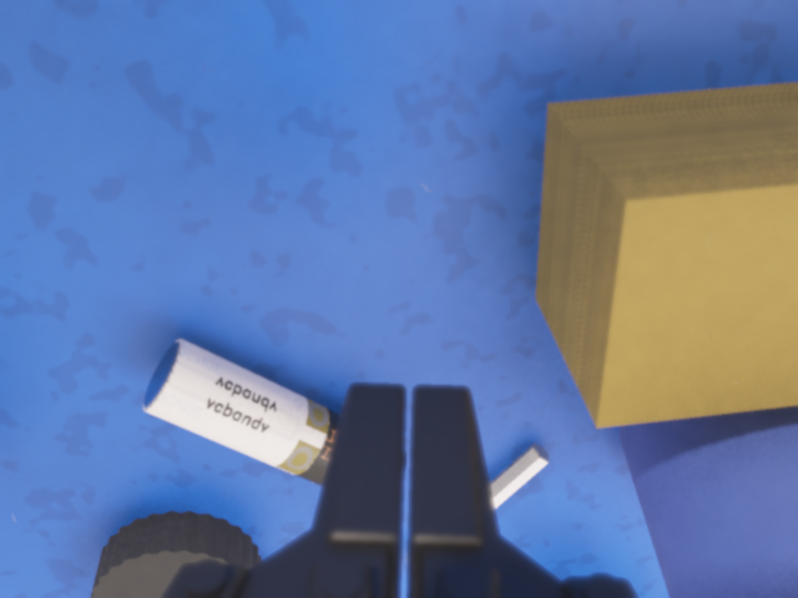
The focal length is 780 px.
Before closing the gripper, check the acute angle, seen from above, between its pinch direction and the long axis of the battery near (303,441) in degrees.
around 36 deg

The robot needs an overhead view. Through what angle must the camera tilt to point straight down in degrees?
around 34 deg

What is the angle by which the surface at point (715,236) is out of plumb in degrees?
around 90 deg

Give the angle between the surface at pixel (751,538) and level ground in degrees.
around 83 deg

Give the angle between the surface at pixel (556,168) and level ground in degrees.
around 90 deg

